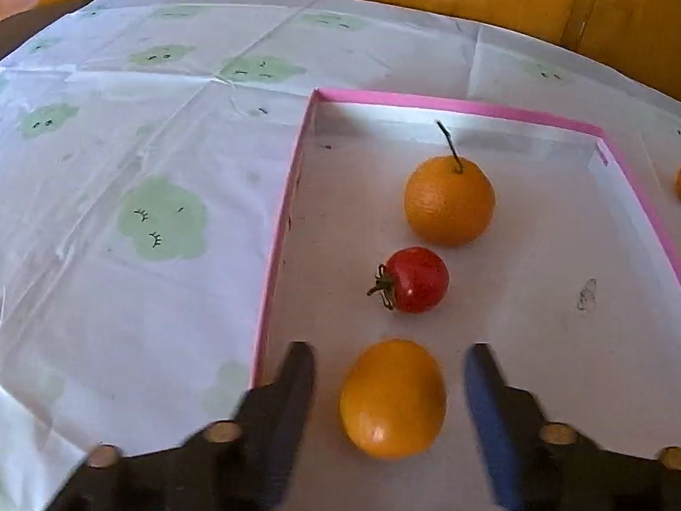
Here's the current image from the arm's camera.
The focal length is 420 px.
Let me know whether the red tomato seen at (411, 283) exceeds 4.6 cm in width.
No.
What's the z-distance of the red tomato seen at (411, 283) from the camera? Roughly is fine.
Around 15 cm.
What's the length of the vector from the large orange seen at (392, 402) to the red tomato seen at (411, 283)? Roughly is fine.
Around 5 cm.
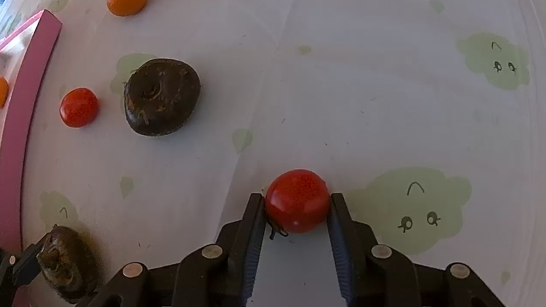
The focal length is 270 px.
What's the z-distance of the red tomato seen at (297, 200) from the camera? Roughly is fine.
Around 10 cm.
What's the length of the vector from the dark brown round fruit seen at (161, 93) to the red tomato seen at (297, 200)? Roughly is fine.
Around 9 cm.
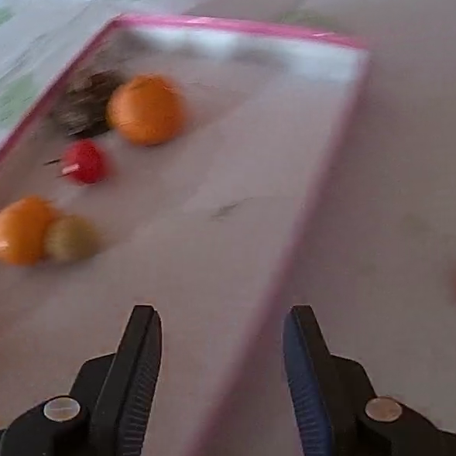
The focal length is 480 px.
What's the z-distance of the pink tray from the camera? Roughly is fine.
Around 24 cm.
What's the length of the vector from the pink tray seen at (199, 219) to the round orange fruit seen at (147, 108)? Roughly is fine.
Around 7 cm.
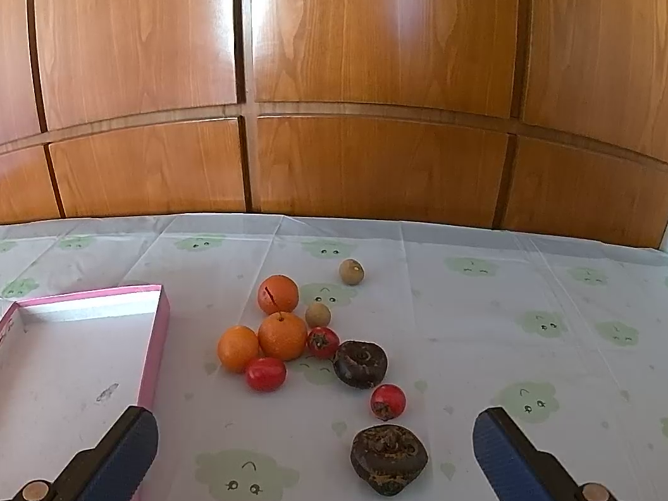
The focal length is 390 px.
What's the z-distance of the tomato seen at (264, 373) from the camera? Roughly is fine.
Around 28 cm.
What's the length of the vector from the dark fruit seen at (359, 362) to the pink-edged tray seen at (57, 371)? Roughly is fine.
Around 26 cm.
